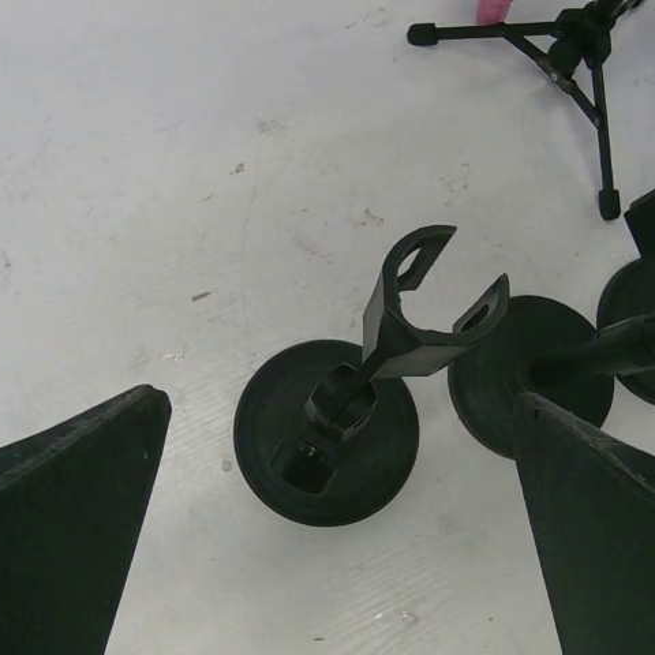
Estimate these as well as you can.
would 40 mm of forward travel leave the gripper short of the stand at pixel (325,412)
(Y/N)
N.
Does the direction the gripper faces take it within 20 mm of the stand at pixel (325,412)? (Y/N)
N.
